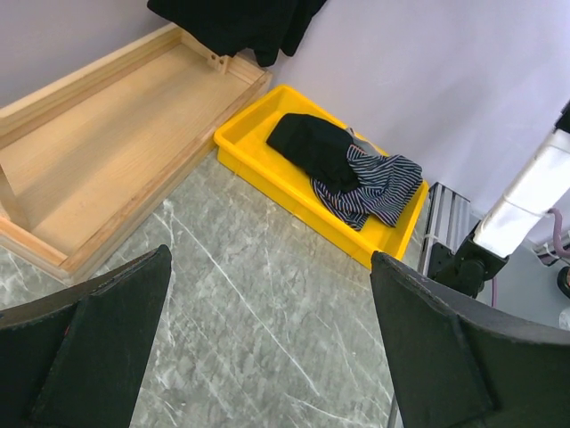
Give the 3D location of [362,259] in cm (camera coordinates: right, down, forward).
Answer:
(13.5, 7.4, 59.5)

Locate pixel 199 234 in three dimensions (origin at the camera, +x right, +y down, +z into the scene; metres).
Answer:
(-0.128, 0.028, 0.532)

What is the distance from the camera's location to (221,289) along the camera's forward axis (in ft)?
1.628

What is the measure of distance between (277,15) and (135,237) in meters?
0.458

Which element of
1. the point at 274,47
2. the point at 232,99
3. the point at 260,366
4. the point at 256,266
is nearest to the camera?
the point at 260,366

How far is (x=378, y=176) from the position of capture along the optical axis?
0.661 m

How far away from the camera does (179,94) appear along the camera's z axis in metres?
0.684

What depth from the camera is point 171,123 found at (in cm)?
63.3

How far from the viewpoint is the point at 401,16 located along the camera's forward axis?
2.074 ft

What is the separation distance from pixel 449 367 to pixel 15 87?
0.655 metres

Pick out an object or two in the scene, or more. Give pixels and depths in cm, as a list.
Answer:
- striped underwear (378, 183): 66.0 cm

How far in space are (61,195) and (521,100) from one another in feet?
2.629

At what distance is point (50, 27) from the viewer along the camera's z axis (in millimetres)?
514

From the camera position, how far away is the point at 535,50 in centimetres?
59.3

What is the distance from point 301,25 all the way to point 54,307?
2.351ft

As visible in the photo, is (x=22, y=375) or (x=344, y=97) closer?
(x=22, y=375)

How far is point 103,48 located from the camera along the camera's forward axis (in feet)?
2.063
